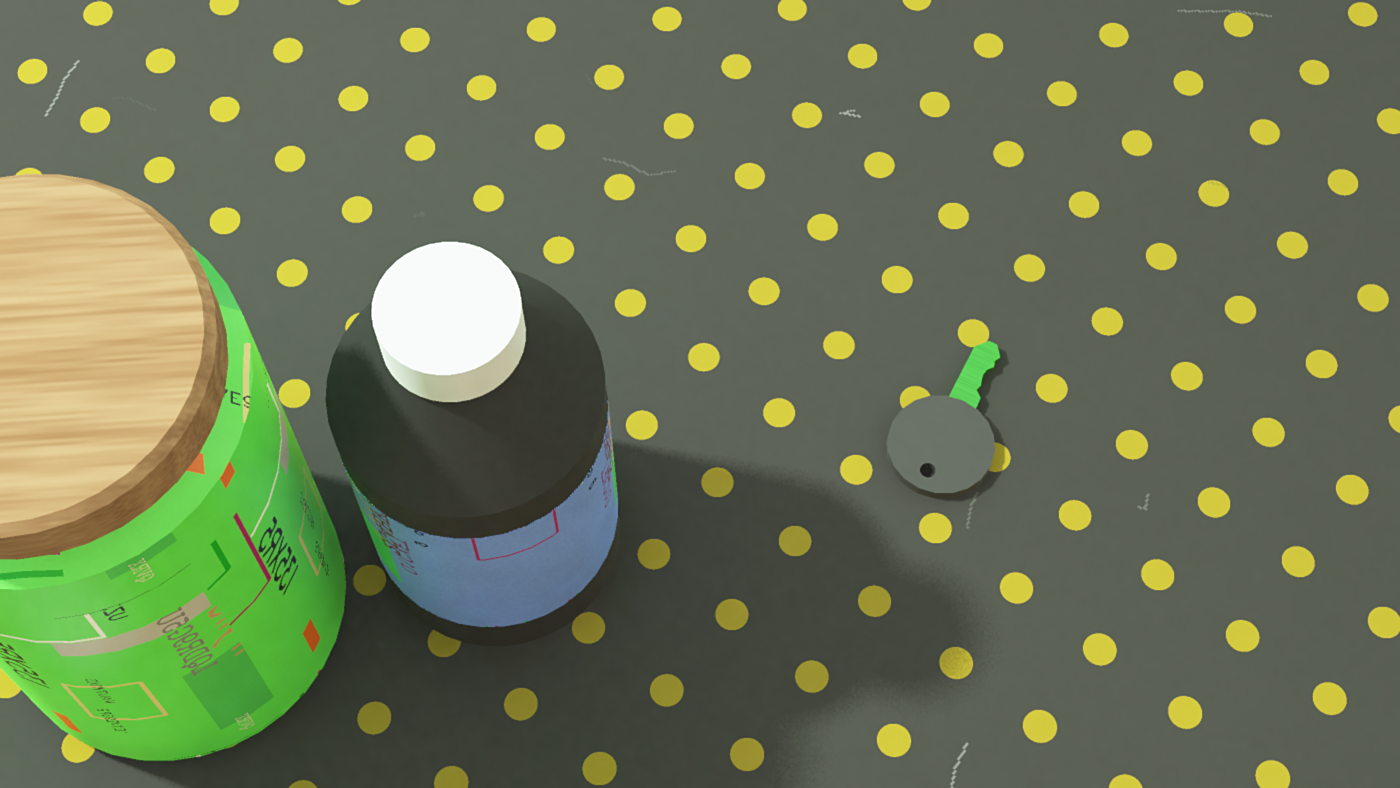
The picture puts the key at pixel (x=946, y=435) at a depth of 55 cm.
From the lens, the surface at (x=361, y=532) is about 54 cm away.
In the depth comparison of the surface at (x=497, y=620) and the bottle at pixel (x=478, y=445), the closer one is the bottle at pixel (x=478, y=445).
